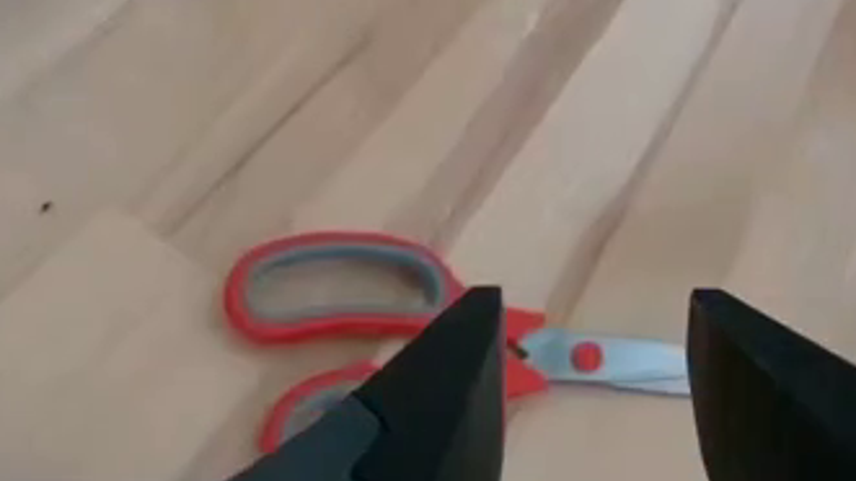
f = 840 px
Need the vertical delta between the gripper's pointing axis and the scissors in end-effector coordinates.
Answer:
9.8 cm down
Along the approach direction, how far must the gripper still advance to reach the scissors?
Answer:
14.4 cm
